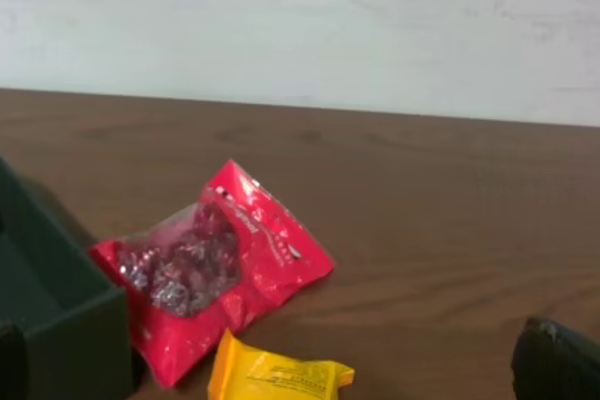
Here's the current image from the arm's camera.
> Forward distance along the gripper's axis, fingertips to the red packet? Tell me briefly.
Approximately 7.2 inches.
> Does the red packet appear on the left or right relative to the tool tip? Tell me briefly.
Left for the red packet.
